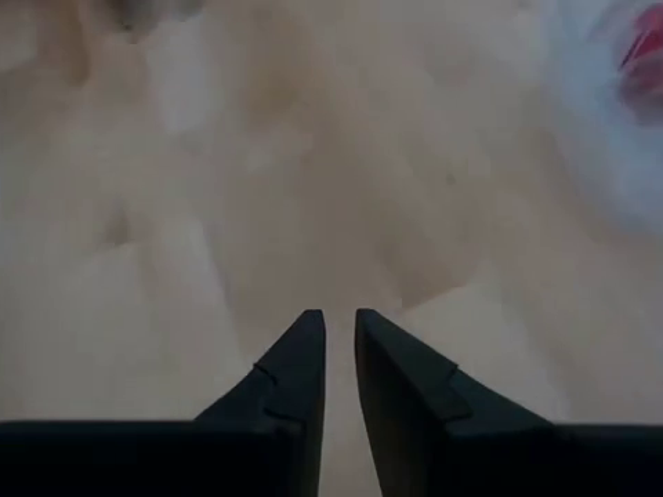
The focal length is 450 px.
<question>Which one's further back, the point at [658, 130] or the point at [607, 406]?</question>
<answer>My answer is the point at [658, 130].</answer>
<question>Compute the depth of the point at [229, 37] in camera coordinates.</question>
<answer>Approximately 333 mm.</answer>
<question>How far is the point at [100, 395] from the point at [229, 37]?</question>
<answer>Roughly 263 mm in a straight line.</answer>
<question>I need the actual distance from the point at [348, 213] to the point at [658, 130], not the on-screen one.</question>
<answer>It comes to 174 mm.</answer>
